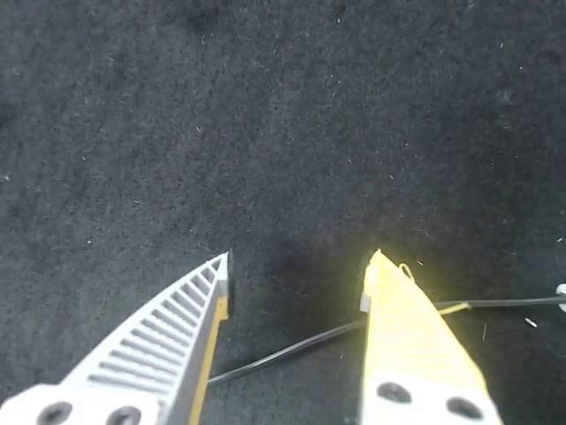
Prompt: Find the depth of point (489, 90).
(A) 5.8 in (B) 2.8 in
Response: A

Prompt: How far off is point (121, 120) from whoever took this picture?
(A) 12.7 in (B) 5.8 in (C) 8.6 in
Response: B

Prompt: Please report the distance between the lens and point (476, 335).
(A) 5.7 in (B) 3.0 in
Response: A

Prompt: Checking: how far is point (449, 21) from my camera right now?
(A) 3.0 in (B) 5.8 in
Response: B

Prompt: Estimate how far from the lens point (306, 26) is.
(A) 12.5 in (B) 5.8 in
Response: B

